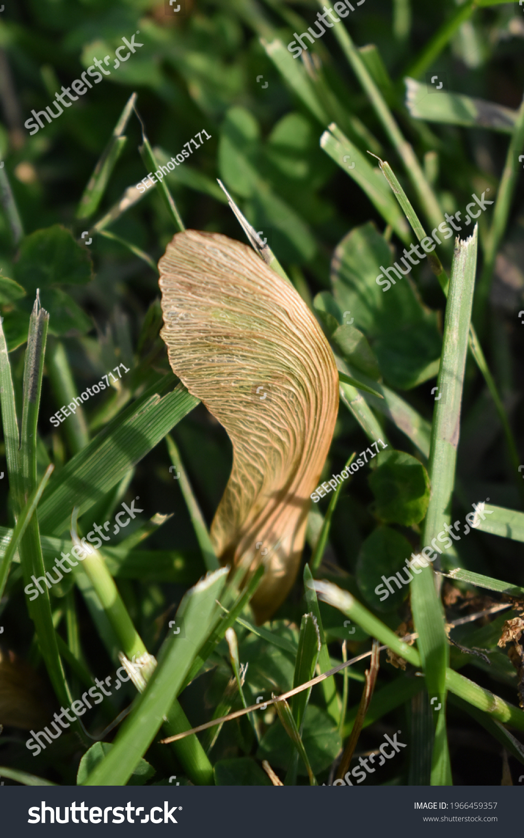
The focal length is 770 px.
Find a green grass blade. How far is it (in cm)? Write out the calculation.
Position in the image: (444, 494)
Endpoints: (432, 783), (474, 230)
Size in pixels = sqrt((474 - 432)^2 + (783 - 230)^2) = 555 px
Real size ≈ 5.5 cm
Depth = focal length * real size / size in pixels = 770 * 5.5 / 555 = 7.6 cm
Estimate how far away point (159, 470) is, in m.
0.097
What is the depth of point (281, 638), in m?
0.078
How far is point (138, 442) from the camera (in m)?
0.077
